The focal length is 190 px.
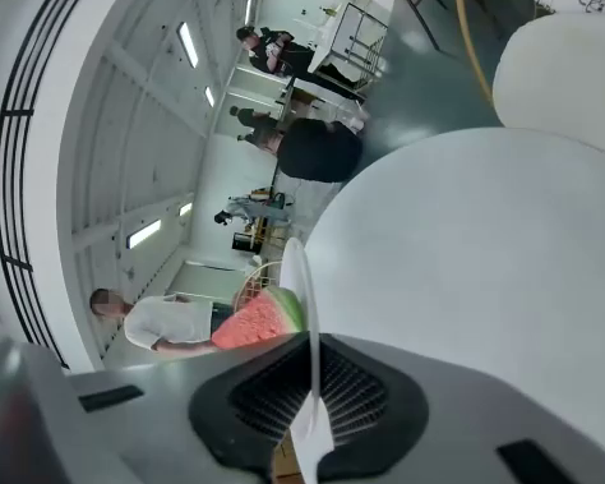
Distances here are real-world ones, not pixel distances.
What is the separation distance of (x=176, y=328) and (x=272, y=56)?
2.659 meters

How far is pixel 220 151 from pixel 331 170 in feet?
17.978

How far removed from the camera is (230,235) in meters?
6.439

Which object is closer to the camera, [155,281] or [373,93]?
[373,93]

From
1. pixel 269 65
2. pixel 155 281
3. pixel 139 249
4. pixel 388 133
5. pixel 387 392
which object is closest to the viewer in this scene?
pixel 387 392

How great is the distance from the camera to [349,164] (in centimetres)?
129.2

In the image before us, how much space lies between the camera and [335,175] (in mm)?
1328

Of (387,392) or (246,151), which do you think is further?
(246,151)

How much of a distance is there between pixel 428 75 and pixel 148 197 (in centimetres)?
431.5

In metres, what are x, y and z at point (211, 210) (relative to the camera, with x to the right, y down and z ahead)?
(-2.981, -1.018, 5.996)

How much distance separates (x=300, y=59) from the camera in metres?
1.674

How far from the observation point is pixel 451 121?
652mm

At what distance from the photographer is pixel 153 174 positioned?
306.3cm

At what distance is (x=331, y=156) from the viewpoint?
1.215 metres

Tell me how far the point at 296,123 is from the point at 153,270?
4.699 meters

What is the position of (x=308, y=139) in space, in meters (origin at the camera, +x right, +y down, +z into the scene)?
(0.030, -0.655, 1.148)

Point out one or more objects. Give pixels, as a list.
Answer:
- plate (298, 282)
- watermelon (262, 321)

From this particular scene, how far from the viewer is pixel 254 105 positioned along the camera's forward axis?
16.961 feet
